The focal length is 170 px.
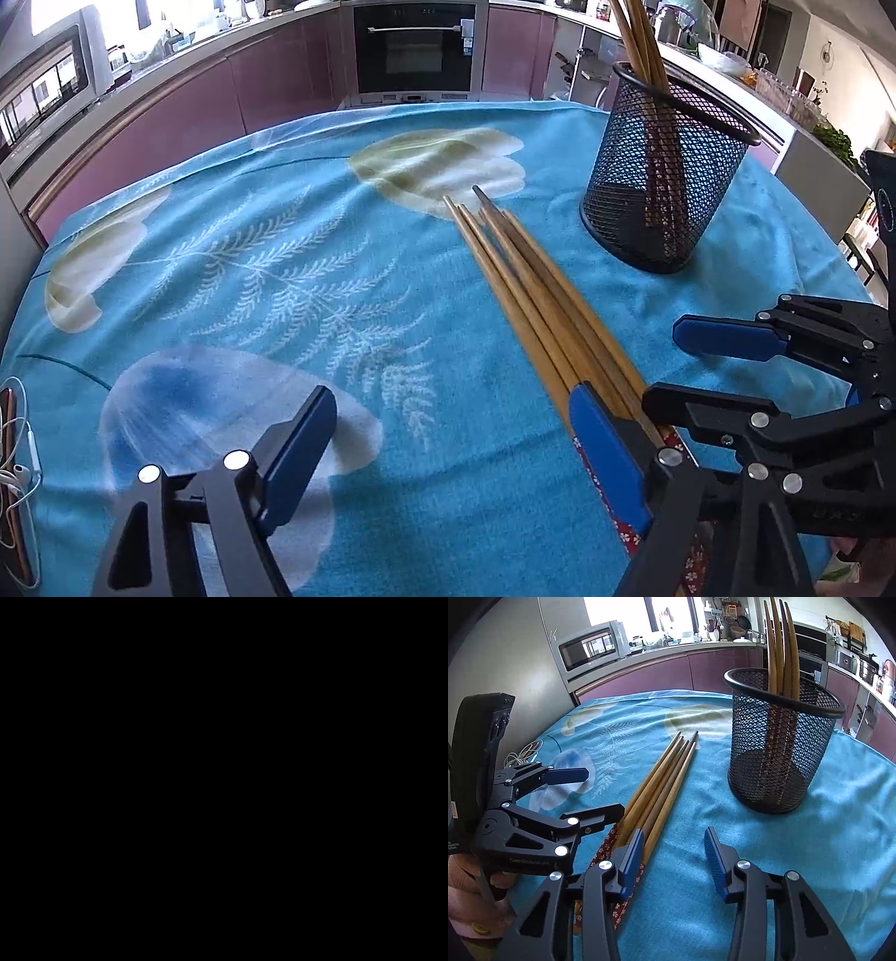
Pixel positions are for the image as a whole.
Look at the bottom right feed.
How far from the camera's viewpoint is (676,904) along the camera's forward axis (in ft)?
0.326

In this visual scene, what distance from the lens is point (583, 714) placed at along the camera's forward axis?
1.223 feet

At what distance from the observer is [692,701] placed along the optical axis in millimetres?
283

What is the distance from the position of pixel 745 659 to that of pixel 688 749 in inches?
78.72

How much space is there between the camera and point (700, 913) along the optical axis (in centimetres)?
9.2

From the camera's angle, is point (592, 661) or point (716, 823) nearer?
point (716, 823)

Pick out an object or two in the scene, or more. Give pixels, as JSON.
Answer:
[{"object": "mesh holder", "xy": [781, 743]}]

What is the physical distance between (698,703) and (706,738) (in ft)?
0.359

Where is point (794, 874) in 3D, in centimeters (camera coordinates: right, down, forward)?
(6.1, 4.2, 6.3)

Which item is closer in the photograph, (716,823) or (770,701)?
(770,701)

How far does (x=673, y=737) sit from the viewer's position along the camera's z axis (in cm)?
22.2

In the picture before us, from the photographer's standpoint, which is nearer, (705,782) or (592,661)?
(705,782)

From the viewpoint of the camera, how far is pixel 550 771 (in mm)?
149

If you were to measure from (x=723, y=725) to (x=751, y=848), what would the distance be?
0.175m

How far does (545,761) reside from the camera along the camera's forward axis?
26.5 cm

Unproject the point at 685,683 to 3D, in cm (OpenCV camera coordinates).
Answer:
(8.3, -69.2, 94.3)

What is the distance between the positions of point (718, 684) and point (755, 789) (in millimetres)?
1438

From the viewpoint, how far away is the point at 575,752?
254mm
